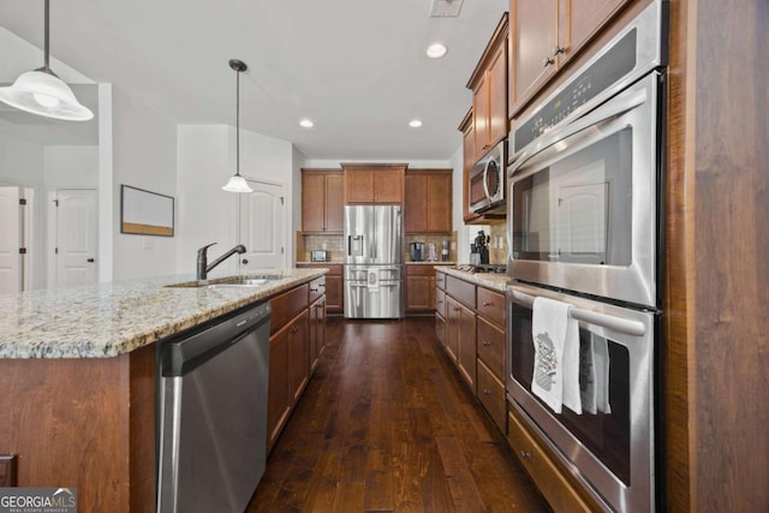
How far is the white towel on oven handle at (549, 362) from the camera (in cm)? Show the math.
Edge pixels: (553, 299), (548, 406)
Physical size: about 34.6 cm
Size in pixels = sqrt((553 - 548)^2 + (406 - 299)^2) = 107 px
Focal length: about 310 px
Distance = focal length * physical size / size in pixels = 310 * 34.6 / 107 = 100.2 cm
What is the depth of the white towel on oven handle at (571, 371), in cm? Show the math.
Edge pixels: (569, 317), (572, 411)
Physical size: about 27.5 cm
Size in pixels = sqrt((572 - 569)^2 + (411 - 317)^2) = 94 px
Distance = focal length * physical size / size in pixels = 310 * 27.5 / 94 = 90.7 cm
